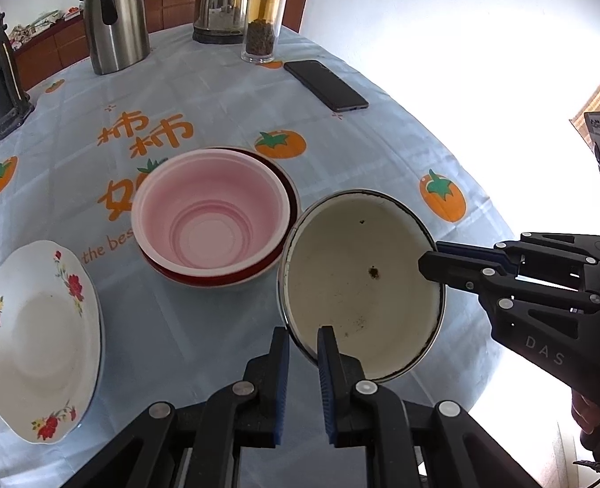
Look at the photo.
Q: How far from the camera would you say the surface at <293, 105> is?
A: I'd say 14.5 in.
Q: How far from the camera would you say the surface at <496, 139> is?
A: I'd say 38.2 in.
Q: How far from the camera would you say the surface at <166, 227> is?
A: I'd say 8.3 in.
